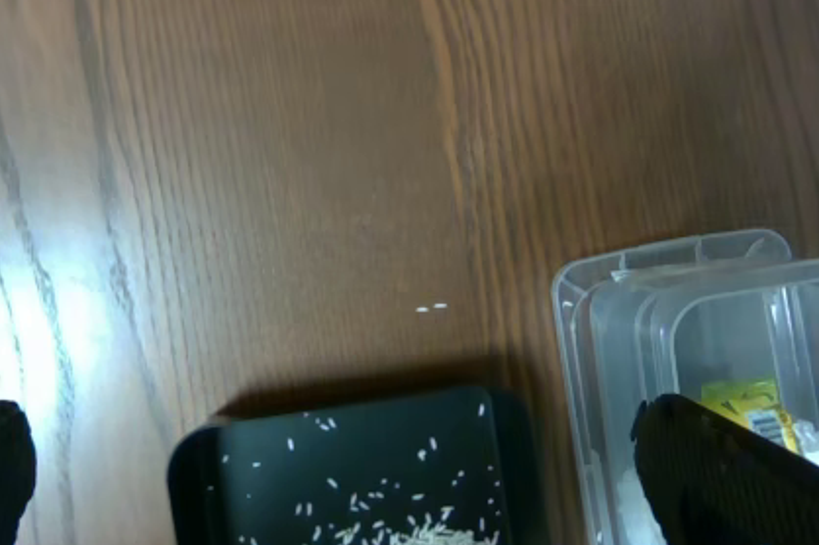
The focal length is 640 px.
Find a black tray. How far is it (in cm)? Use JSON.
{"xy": [361, 442], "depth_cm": 36.2}
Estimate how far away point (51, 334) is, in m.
0.356
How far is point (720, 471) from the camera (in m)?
0.076
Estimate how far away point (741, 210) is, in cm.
37.4
